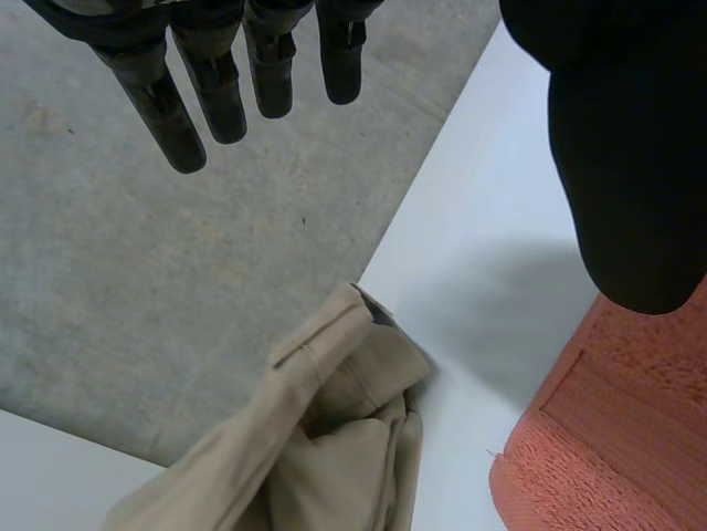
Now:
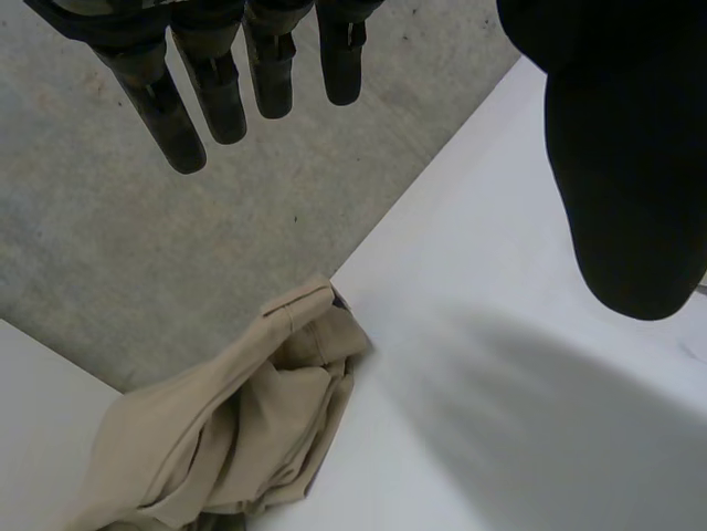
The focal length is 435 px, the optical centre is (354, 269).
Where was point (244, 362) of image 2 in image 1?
[257, 449]
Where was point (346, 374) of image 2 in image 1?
[409, 413]
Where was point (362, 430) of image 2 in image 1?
[455, 506]
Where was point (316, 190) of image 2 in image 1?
[320, 182]
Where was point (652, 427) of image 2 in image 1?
out of view
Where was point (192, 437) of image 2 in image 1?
out of view
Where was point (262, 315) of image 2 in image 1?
[272, 367]
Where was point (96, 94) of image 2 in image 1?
[41, 126]
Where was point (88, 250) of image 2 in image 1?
[76, 308]
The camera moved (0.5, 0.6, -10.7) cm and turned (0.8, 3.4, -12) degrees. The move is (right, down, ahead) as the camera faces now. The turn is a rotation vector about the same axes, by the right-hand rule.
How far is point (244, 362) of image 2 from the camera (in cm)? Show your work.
Match in image 1: (257, 449)
Lens distortion: small
Without the rotation = (257, 449) rotated by (-0.8, -3.4, 12) degrees = (192, 432)
Disparity in y = 432 - 362 = 70 px
Pixels from centre = 432 - 269 = 163 px
Depth = (focal length * move down - pixels from centre * move ahead) / disparity = (435 * 0.6 - 163 * (-10.7)) / 70 = (261 - (-1744.1)) / 70 = 2005.1 / 70 = 28.6 cm
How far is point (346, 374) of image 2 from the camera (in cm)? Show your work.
Match in image 1: (409, 413)
Lens distortion: small
Without the rotation = (409, 413) rotated by (-0.8, -3.4, 12) degrees = (352, 425)
Disparity in y = 425 - 374 = 51 px
Pixels from centre = 425 - 269 = 156 px
Depth = (focal length * move down - pixels from centre * move ahead) / disparity = (435 * 0.6 - 156 * (-10.7)) / 51 = (261 - (-1669.2)) / 51 = 1930.2 / 51 = 37.8 cm
